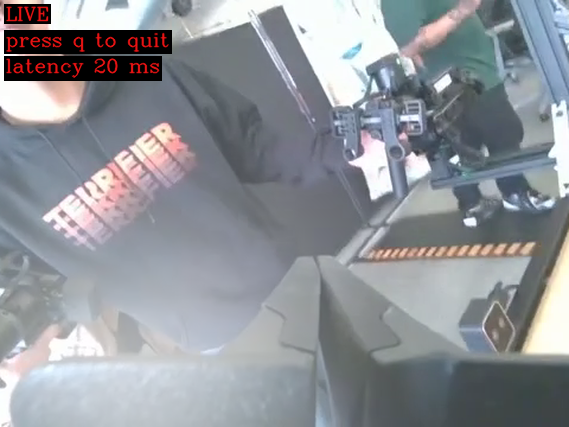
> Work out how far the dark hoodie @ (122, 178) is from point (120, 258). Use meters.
It comes to 0.115 meters.
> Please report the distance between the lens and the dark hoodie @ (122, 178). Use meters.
The depth is 0.531 meters.
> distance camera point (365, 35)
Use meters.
Depth: 3.060 meters.
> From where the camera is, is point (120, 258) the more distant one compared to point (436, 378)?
Yes.
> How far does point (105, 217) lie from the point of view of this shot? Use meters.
I'd say 0.529 meters.
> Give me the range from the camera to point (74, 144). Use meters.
That's 0.508 meters.
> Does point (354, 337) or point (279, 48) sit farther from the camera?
Probably point (279, 48).
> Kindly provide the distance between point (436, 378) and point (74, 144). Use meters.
Approximately 0.565 meters.
